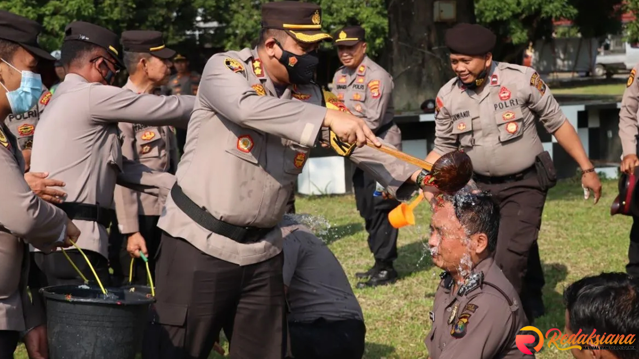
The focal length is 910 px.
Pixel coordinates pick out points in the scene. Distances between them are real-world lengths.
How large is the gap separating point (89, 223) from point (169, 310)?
3.10ft

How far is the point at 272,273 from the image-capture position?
4395mm

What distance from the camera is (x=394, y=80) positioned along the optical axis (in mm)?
15109

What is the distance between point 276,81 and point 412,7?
11.1m

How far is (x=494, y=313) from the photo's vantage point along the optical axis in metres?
3.64

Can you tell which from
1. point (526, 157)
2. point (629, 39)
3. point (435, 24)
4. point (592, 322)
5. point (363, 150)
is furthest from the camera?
point (629, 39)

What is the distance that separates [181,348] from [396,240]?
445 centimetres

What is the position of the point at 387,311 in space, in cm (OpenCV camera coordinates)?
(55, 106, 730)

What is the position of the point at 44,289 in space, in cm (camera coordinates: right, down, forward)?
(-120, 48, 397)

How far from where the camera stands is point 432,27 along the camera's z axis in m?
14.9

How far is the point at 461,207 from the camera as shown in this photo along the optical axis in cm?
401

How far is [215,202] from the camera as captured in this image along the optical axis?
4148 millimetres

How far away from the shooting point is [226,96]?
153 inches

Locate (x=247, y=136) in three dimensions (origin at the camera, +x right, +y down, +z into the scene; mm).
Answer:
(-325, -197, 4109)

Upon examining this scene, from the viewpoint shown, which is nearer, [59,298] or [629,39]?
[59,298]

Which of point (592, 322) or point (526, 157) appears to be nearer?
point (592, 322)

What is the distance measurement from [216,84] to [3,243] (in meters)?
1.13

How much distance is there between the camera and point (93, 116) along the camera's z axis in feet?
15.9

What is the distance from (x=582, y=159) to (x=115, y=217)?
3.40m

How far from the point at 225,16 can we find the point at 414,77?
5.64m

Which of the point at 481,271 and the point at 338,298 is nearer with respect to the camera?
the point at 481,271

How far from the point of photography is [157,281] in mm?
4395

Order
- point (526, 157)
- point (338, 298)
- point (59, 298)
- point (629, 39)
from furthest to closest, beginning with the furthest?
point (629, 39) > point (526, 157) > point (338, 298) > point (59, 298)
